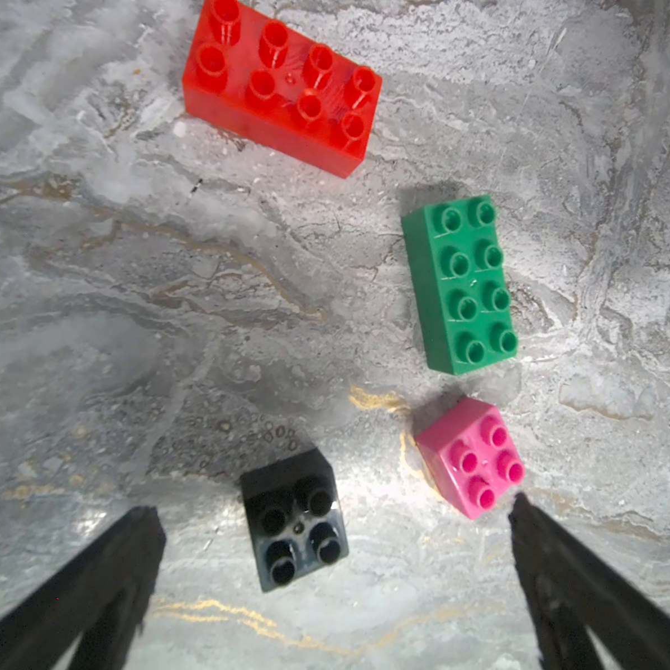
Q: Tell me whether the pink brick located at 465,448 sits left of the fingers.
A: No
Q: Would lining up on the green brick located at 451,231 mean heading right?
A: Yes
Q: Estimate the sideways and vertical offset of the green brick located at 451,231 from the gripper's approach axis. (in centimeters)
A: 4.3 to the right and 5.1 up
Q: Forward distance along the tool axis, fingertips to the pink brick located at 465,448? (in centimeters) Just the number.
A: 4.6
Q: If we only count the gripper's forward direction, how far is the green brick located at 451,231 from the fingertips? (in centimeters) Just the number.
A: 7.8
